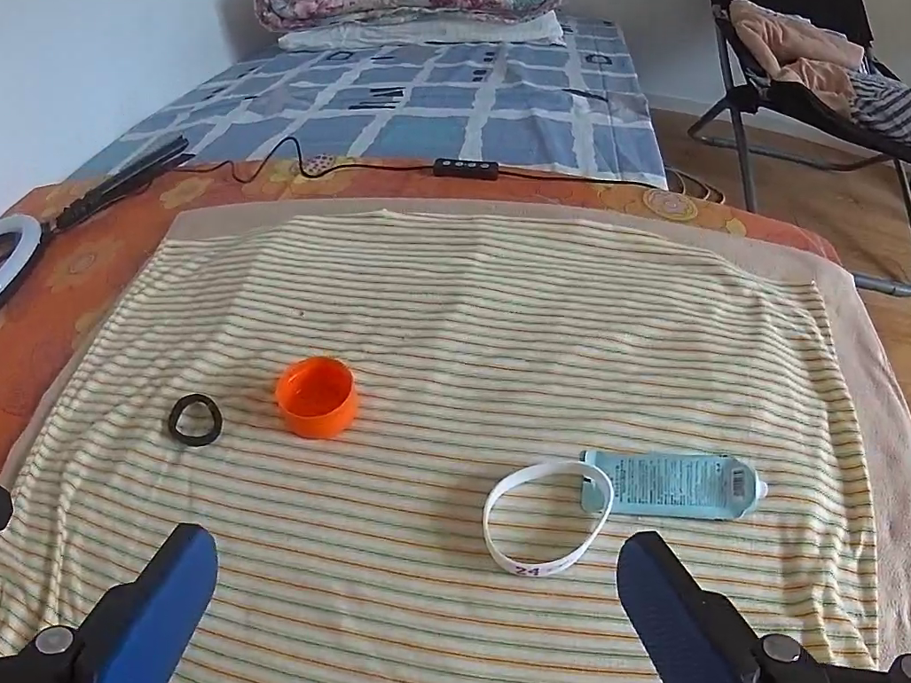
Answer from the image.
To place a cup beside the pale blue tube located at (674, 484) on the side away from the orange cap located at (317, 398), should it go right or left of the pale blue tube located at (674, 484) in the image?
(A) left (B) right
B
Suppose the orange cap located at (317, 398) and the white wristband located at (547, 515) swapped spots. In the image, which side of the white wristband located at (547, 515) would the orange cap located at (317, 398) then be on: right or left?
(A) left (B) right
B
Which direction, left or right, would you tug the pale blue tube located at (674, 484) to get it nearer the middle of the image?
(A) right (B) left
B
